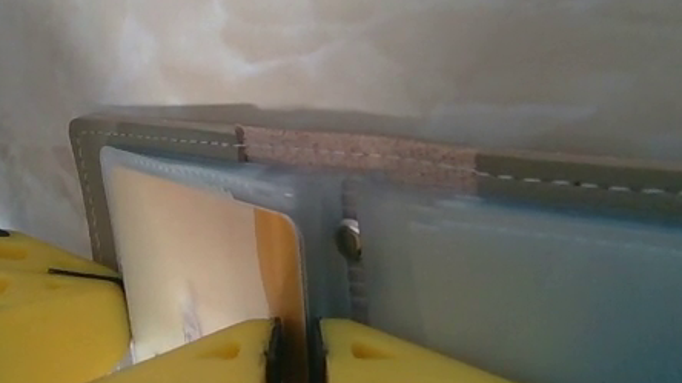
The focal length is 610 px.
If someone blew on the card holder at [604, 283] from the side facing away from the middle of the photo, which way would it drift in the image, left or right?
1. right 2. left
2
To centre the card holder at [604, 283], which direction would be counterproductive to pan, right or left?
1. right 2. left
2
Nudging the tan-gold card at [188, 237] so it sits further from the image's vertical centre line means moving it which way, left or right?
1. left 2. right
1
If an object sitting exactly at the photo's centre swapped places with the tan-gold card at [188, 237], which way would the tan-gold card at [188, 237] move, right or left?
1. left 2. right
2
